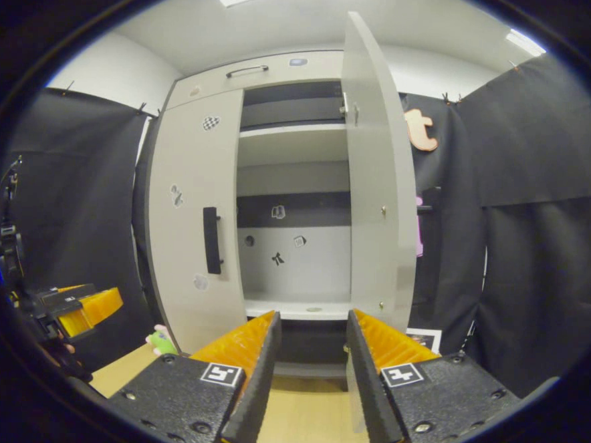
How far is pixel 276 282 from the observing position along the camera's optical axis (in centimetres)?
69.5

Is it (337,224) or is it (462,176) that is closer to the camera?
(337,224)

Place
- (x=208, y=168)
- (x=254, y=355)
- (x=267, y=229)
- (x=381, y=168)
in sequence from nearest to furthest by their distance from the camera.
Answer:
(x=254, y=355) < (x=381, y=168) < (x=208, y=168) < (x=267, y=229)

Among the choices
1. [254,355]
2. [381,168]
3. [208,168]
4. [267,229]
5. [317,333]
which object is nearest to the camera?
[254,355]

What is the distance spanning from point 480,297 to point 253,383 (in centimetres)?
130.2

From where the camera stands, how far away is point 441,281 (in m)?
0.828

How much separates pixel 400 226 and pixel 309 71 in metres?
0.484

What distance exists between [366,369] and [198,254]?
435 millimetres

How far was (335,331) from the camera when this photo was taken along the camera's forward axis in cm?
55.7

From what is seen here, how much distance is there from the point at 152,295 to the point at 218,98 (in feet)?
3.551

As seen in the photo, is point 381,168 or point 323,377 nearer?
point 381,168

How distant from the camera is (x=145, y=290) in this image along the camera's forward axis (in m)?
0.884

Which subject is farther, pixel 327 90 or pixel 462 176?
pixel 462 176

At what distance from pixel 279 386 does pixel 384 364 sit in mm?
634

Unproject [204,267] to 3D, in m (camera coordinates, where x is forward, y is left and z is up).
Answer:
(0.430, 0.201, -0.112)

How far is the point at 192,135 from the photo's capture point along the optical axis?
1.412ft

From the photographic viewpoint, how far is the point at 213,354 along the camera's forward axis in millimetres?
81

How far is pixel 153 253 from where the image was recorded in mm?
447

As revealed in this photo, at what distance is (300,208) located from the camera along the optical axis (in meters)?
0.671

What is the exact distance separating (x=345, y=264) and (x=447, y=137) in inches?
36.37

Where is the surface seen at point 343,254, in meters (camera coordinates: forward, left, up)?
(0.650, -0.151, -0.118)

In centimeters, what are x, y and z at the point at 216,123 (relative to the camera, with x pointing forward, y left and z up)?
(42.2, 18.6, 25.6)

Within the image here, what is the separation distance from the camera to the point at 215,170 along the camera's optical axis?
42.0 cm
